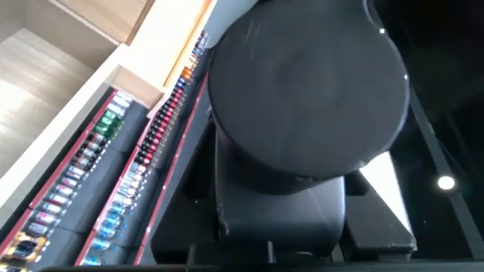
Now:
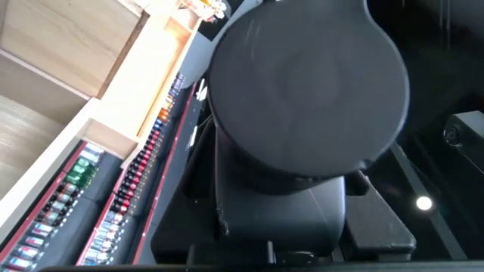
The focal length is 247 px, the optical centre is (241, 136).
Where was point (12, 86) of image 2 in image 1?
[47, 27]
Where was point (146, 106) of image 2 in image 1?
[172, 58]
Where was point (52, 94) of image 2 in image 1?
[84, 37]
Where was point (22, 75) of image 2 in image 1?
[55, 16]
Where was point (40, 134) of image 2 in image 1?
[74, 78]
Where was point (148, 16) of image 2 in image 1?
out of view
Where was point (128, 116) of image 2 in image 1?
[155, 67]
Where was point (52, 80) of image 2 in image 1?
[84, 22]
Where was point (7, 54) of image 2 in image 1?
out of view
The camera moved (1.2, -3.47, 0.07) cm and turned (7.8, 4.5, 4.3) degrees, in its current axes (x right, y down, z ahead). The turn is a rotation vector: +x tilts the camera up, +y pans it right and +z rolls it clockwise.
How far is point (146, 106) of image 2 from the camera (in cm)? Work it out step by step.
Match in image 1: (172, 58)
Lens distortion: small
Corrected for the turn = (172, 58) rotated by (-7.8, -4.5, -4.3) degrees = (149, 98)
Disparity in y = 98 - 106 = -8 px, too small to triangulate
Estimated depth ~ 102.4 cm
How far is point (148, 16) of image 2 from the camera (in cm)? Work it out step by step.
Match in image 1: out of view, so can't triangulate
Estimated depth ~ 58.0 cm
